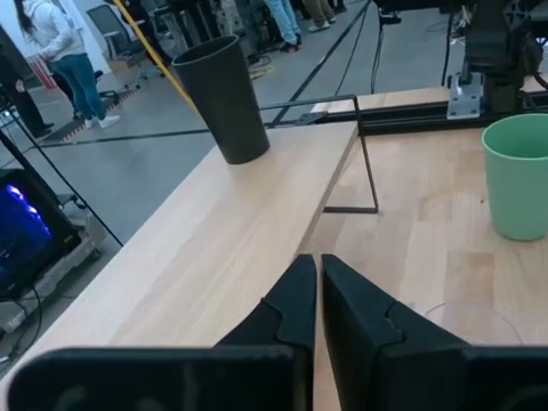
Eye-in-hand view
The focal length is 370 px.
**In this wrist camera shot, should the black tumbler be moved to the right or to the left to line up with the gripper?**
right

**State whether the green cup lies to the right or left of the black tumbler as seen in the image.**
right

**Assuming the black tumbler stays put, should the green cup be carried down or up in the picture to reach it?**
up

